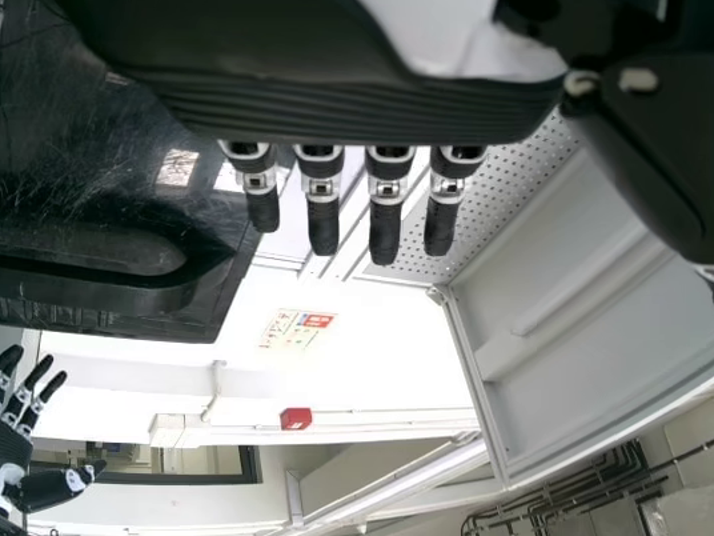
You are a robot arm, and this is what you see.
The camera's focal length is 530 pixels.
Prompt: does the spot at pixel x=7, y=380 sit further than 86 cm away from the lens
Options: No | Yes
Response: No

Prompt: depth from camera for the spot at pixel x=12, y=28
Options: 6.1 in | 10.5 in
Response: 6.1 in

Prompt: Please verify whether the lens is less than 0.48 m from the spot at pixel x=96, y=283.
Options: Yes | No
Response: Yes

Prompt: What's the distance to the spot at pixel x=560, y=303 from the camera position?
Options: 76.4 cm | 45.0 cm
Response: 76.4 cm

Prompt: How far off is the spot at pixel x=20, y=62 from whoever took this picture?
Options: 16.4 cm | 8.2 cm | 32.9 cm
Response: 16.4 cm

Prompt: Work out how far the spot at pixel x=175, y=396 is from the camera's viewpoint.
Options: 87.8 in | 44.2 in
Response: 44.2 in

